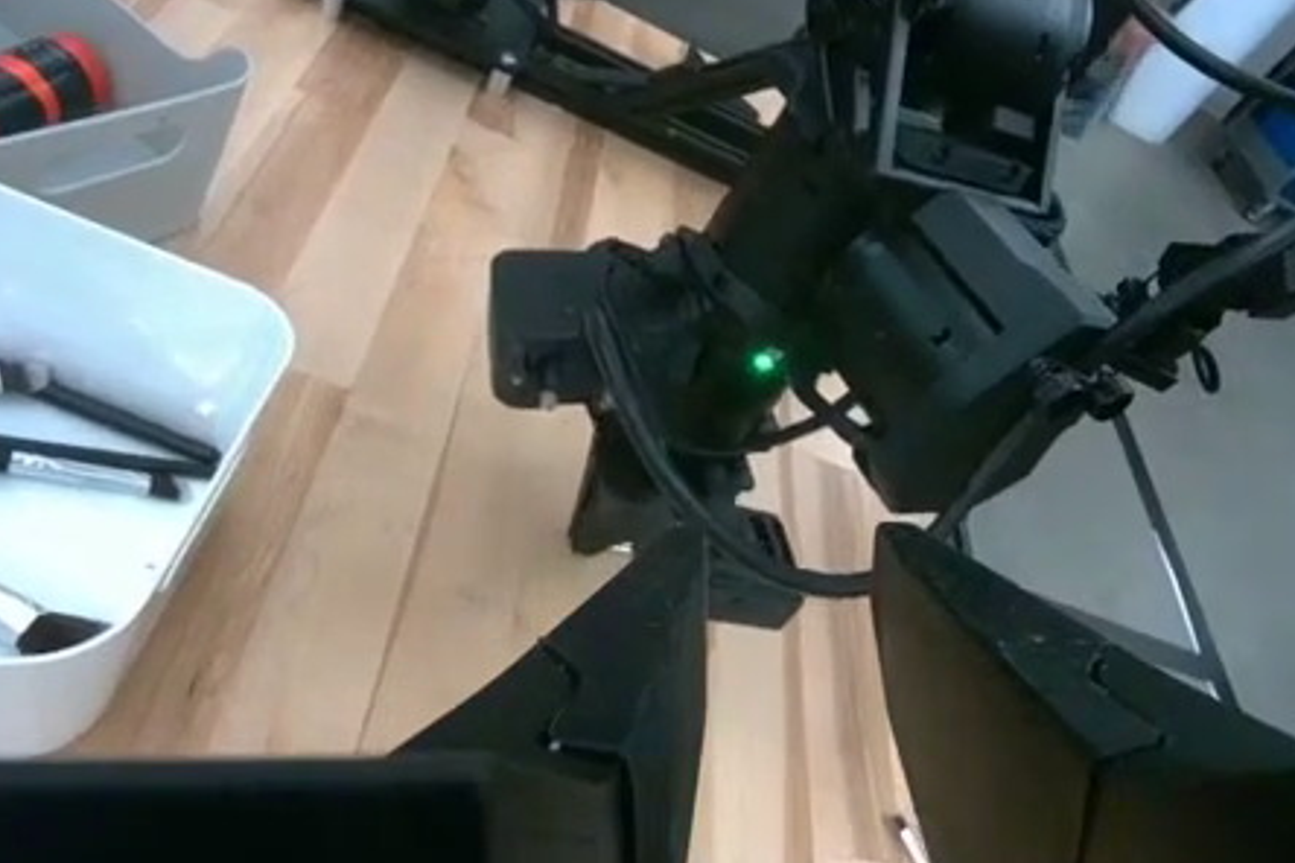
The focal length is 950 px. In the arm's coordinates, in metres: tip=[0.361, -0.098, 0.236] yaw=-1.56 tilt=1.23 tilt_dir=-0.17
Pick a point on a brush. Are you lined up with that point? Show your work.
Brush: at (7, 616)
Going straight down, the gripper lands: below the image
Gap right in the image ≈ -0.129 m
Gap up in the image ≈ 0.092 m
Image right, in the arm's axes = (cos(yaw), sin(yaw)) = (cos(-1.56), sin(-1.56)) = (0.011, -1.000)
Image up, in the arm's axes = (-sin(yaw), cos(yaw)) = (1.000, 0.011)
Move = gap right × image right + gap up × image up = -0.129 × (0.011, -1.000) + 0.092 × (1.000, 0.011) = (0.091, 0.130) m
Target = tip + move = (0.361, -0.098) + (0.091, 0.130) = (0.452, 0.032) m
Distance to move = √(0.091² + 0.130²) = 0.159 m
Lined up (within 0.02 m)? 0.159 ≥ 0.02, so no
